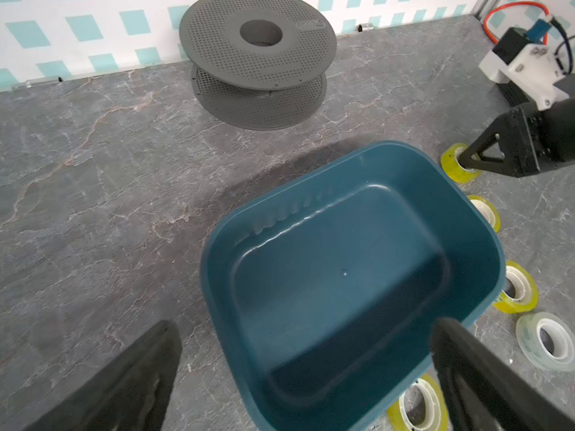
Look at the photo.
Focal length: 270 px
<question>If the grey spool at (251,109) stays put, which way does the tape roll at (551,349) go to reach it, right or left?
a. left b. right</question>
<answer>a</answer>
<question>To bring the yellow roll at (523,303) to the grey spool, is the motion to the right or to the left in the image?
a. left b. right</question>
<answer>a</answer>
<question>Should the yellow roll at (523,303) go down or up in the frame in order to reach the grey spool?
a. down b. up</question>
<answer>b</answer>
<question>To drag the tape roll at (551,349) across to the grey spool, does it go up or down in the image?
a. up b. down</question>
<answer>a</answer>
